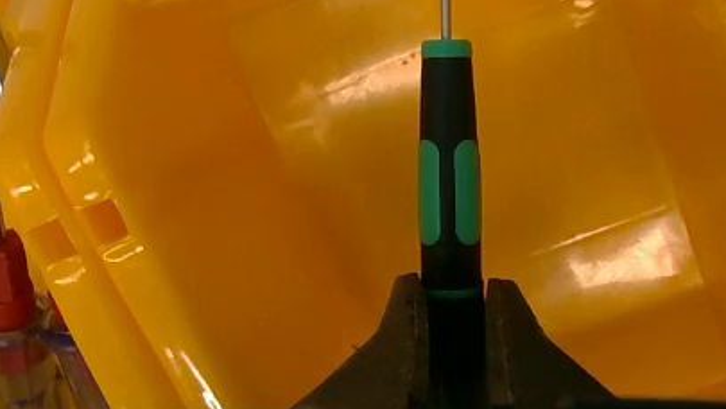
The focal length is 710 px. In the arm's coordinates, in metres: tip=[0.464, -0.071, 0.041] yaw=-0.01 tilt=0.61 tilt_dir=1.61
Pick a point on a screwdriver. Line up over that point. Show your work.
Screwdriver: pixel (447, 156)
Where the gripper would land: (456, 298)
Offset right in the picture ≈ -0.001 m
Offset up in the picture ≈ 0.032 m
Picture right, in the arm's axes = (cos(yaw), sin(yaw)) = (cos(-0.01), sin(-0.01)) = (1.000, -0.010)
Picture up, in the arm's axes = (-sin(yaw), cos(yaw)) = (0.010, 1.000)
Move = offset right * picture right + offset up * picture up = -0.001 * (1.000, -0.010) + 0.032 * (0.010, 1.000) = (-0.001, 0.032) m
Target = tip + move = (0.464, -0.071) + (-0.001, 0.032) = (0.463, -0.039) m
Distance to move = sqrt((-0.001)^2 + 0.032^2) = 0.032 m
Lined up already (within 0.02 m)? 0.032 >= 0.02, so no
